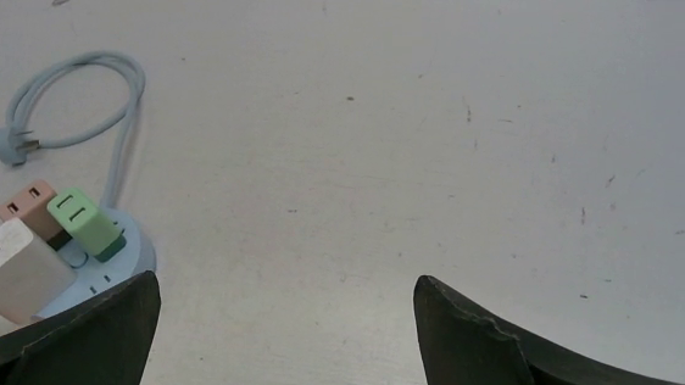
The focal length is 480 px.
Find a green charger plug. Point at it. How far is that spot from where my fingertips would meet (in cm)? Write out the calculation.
Where the fingertips would meet: pixel (284, 286), depth ~ 14.9 cm
Green charger plug: pixel (73, 208), depth ~ 33.4 cm
Ahead = object depth - fingertip depth = 33.4 - 14.9 = 18.5 cm
Right of the fingertips ~ -15.6 cm
Down from the fingertips ~ -3.4 cm
Straight-line distance = sqrt(ahead**2 + right**2 + down**2) = sqrt(18.5**2 + (-15.6)**2 + (-3.4)**2) = 24.4 cm
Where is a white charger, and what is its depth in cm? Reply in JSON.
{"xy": [10, 272], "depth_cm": 31.1}
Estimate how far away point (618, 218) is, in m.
0.35
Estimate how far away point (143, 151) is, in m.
0.47
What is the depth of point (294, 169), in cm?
42.4
